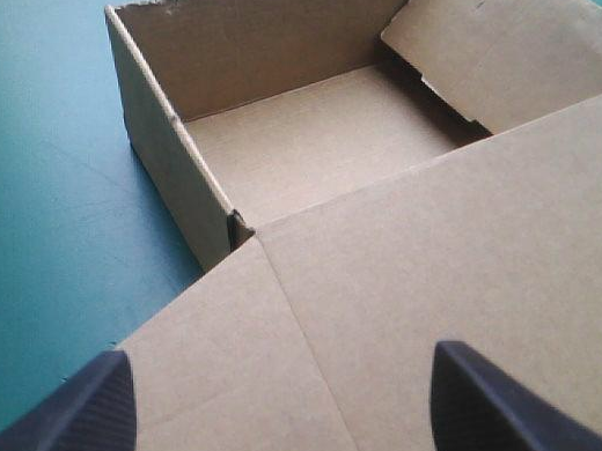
How far is it from the fingertips to the box seen at <270, 102> (mm)? Answer: about 367 millimetres
